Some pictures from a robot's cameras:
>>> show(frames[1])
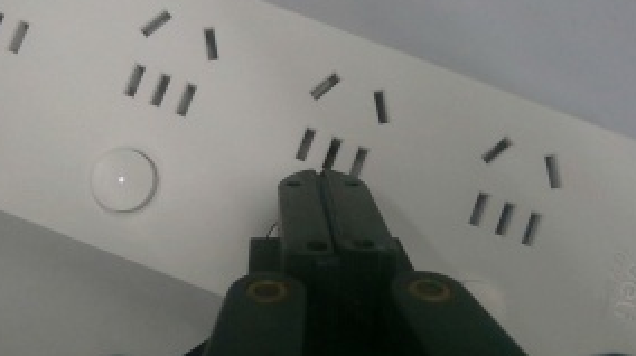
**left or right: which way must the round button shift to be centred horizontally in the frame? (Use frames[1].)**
right

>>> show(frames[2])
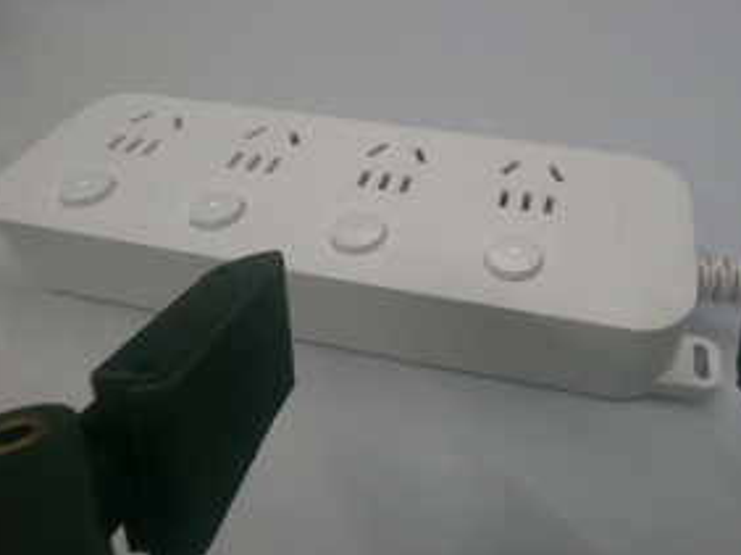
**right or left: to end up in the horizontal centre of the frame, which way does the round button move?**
left

